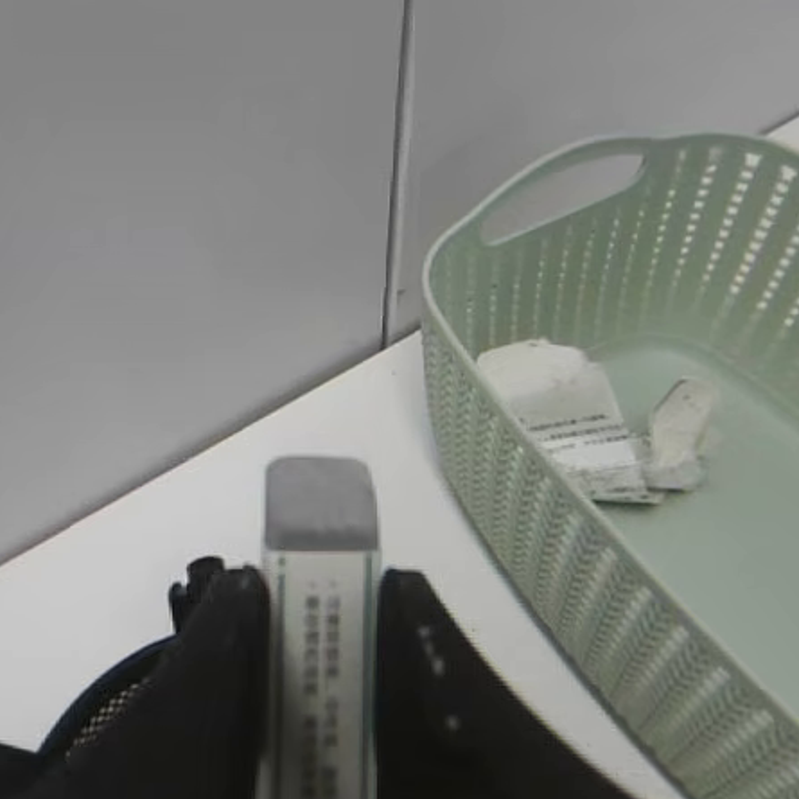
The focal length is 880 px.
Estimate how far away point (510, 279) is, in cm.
30.7
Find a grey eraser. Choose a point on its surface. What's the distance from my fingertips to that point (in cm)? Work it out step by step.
Where the fingertips would meet: at (320, 660), depth ~ 12.0 cm
Grey eraser: at (322, 498), depth ~ 12.3 cm
Forward = object depth - fingertip depth = 12.3 - 12.0 = 0.3 cm
Right of the fingertips ~ 0.0 cm
Down from the fingertips ~ -2.2 cm
Distance = sqrt(forward**2 + right**2 + down**2) = sqrt(0.3**2 + 0.0**2 + (-2.2)**2) = 2.2 cm
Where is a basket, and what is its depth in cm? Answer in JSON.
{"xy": [717, 241], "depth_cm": 32.5}
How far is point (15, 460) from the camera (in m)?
0.278
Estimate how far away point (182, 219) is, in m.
0.257
